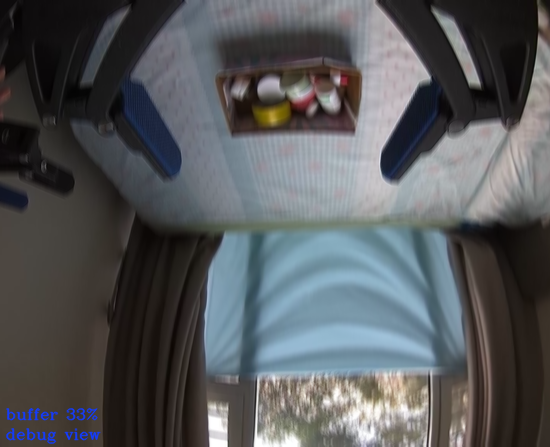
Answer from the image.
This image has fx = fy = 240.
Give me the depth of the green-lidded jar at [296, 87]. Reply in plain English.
Around 0.444 metres.

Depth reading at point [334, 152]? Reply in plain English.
0.697 metres.

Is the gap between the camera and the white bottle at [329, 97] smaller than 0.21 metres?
no

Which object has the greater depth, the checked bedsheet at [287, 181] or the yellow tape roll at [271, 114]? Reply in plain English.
The checked bedsheet sits farther back.

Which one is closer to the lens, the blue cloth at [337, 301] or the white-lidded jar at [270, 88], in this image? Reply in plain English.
The white-lidded jar is nearer.

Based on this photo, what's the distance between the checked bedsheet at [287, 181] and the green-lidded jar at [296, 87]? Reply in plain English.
That's roughly 0.392 metres.

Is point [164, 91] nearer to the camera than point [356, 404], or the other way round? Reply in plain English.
Point [164, 91], it seems.

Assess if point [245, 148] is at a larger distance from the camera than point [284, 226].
no

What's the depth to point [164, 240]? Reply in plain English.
It's 1.113 metres away.

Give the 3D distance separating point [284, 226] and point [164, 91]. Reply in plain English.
Looks like 0.702 metres.

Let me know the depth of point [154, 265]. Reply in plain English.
1.045 metres from the camera.

